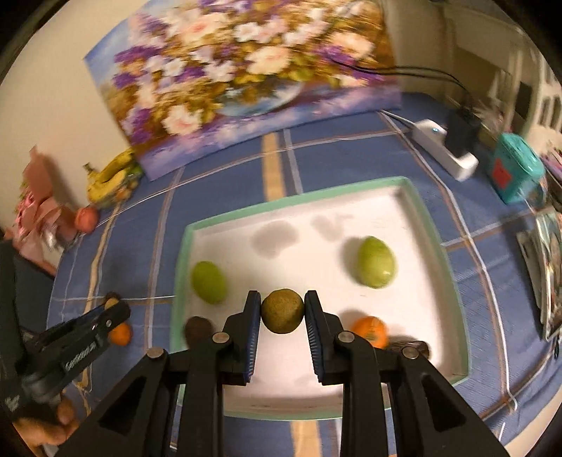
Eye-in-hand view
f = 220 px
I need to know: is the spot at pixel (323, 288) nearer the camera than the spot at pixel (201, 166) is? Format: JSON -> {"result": true}
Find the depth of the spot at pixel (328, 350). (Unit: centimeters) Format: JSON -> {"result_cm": 7.2}
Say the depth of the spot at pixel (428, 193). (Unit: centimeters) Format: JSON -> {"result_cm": 23.0}
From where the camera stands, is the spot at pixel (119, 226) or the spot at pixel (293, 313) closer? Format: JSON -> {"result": "spot at pixel (293, 313)"}
